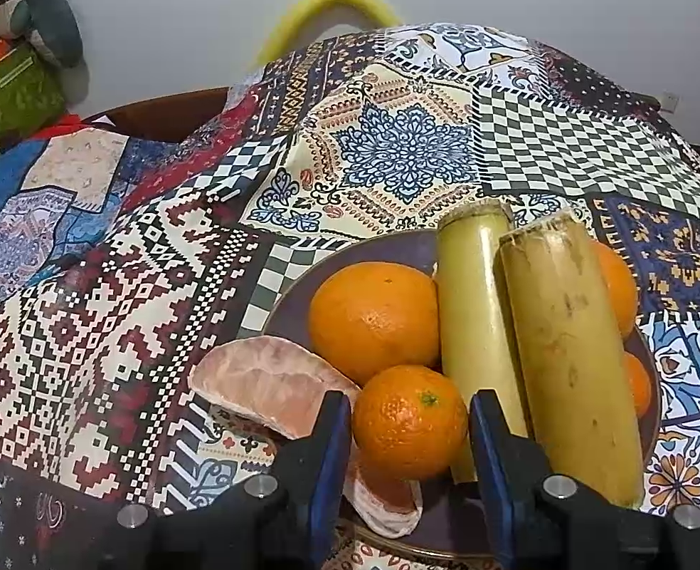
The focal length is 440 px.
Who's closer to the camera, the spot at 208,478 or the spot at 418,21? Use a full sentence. Comparing how far the spot at 208,478 and the spot at 418,21 are from the camera, the nearer is the spot at 208,478.
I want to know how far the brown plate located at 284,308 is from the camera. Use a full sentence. Measured from the camera, the brown plate located at 284,308 is 21.9 centimeters away.
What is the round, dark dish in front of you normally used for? Holding or serving food
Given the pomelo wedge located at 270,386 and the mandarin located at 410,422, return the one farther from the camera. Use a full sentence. For the pomelo wedge located at 270,386 versus the mandarin located at 410,422, the deeper object is the pomelo wedge.
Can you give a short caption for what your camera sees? A gripper reaches for a small orange fruit on a dark plate of fruit, set on a colourful patchwork-patterned cloth.
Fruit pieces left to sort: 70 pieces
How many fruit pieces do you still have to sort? 70 pieces
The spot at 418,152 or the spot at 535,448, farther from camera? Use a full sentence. Comparing how far the spot at 418,152 and the spot at 535,448 are from the camera, the farther is the spot at 418,152.
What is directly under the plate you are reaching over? A patterned patchwork-style cloth
